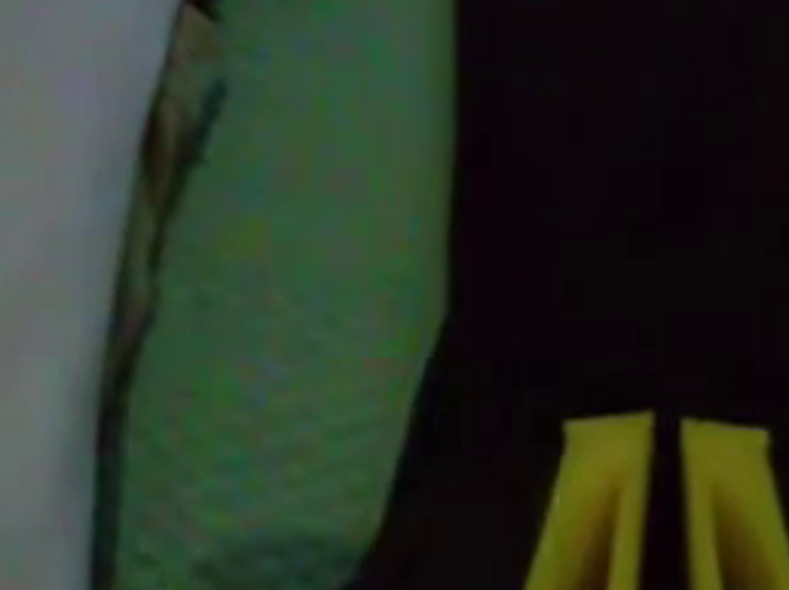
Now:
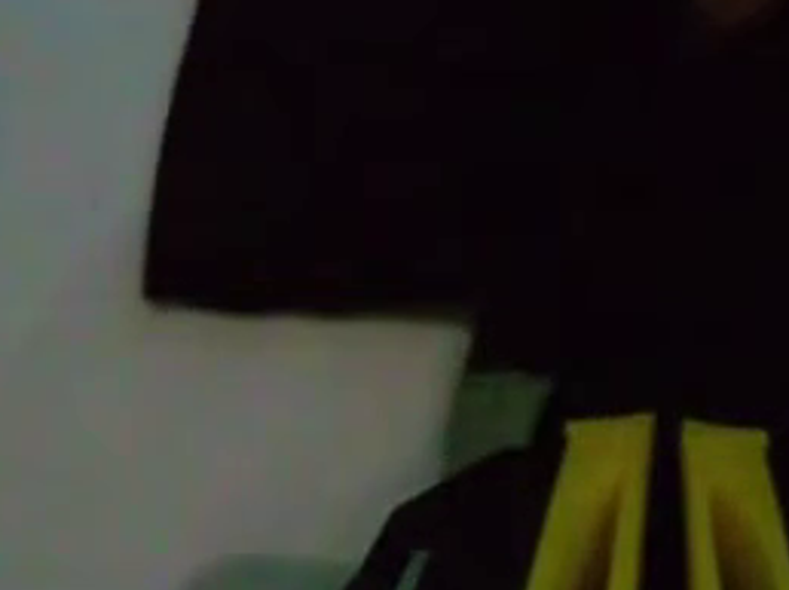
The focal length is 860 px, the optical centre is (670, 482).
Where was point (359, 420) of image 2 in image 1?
[4, 472]
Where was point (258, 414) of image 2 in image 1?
out of view
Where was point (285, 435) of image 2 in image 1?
out of view
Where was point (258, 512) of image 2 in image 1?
out of view
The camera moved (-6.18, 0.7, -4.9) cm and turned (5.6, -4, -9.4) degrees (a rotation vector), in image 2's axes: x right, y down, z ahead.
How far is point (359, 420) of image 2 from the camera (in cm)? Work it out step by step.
In image 1: (4, 472)
Lens distortion: too large to triangulate
Depth by eye ~ 23.5 cm
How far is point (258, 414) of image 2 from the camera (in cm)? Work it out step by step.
In image 1: out of view, so can't triangulate
Depth by eye ~ 22.1 cm
